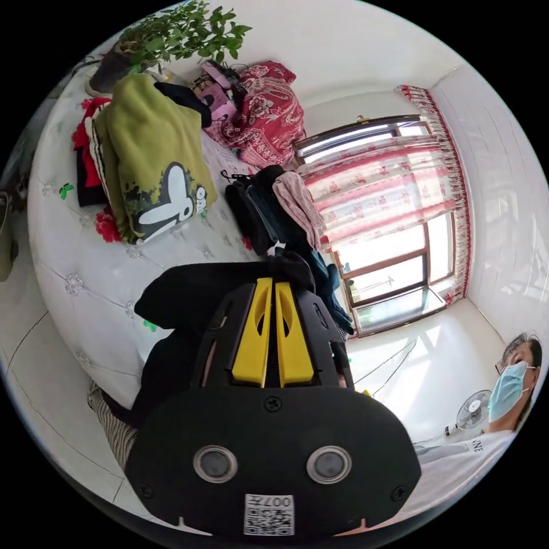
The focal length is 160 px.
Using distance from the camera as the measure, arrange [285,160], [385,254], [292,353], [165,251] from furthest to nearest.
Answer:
[385,254] > [285,160] > [165,251] > [292,353]

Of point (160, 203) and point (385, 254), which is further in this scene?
point (385, 254)

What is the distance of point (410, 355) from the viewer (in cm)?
158.5

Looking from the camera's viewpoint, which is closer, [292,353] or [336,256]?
[292,353]

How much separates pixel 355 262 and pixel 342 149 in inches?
60.24

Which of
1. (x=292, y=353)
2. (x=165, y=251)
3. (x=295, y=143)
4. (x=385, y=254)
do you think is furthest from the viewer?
(x=385, y=254)

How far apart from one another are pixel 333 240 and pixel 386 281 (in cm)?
121.0

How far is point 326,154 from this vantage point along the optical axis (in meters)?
1.572

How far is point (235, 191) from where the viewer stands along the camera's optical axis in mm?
638

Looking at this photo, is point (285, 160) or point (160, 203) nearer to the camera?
point (160, 203)

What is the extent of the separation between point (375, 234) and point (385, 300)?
46.84 inches

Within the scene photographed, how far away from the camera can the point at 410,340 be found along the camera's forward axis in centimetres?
174.7

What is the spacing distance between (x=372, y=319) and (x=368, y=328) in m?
0.238

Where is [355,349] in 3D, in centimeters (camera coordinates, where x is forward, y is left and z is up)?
(213.8, -119.7, -108.1)

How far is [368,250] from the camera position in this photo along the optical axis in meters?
2.071

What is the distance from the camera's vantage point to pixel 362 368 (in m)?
1.840

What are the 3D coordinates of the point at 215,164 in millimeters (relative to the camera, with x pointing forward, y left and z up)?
(643, 306, 563)

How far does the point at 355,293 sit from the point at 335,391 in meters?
2.644

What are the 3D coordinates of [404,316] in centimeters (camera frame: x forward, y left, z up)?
(210.3, -209.2, -63.0)

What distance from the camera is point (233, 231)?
640mm

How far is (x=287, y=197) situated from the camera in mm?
596

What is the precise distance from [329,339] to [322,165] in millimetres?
1938

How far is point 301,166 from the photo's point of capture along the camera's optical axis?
1548 millimetres
